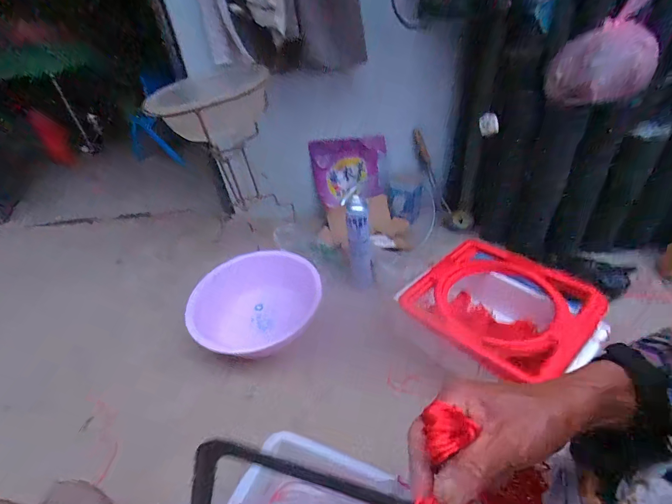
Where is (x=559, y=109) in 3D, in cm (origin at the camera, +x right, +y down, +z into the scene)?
(56.6, -36.1, 84.1)

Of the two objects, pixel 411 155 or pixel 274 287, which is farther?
pixel 411 155

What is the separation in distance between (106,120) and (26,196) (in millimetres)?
420

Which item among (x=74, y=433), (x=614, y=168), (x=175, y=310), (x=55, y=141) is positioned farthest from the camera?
(x=175, y=310)

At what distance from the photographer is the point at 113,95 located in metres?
1.012

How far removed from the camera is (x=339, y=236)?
141.3cm

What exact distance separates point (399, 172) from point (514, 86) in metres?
0.630

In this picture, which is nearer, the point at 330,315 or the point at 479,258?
the point at 479,258

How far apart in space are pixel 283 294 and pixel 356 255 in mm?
277

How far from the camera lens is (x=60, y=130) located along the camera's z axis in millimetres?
1059

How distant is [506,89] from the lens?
30.03 inches

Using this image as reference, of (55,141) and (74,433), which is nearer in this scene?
(74,433)

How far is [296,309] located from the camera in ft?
3.673

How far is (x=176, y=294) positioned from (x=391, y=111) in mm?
1130

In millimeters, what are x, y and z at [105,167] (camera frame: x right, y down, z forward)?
(-804, -293, 1155)

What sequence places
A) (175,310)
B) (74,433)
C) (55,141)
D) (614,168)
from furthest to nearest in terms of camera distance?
(175,310), (55,141), (614,168), (74,433)

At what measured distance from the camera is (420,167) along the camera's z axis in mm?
1312

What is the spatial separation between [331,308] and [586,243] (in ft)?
2.851

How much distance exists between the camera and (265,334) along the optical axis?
1.066m

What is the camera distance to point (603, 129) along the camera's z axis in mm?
894

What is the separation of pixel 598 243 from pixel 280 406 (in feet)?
3.755

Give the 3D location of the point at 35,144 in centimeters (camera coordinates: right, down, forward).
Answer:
(-96.8, -34.6, 106.6)

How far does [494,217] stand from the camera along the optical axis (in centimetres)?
122.4
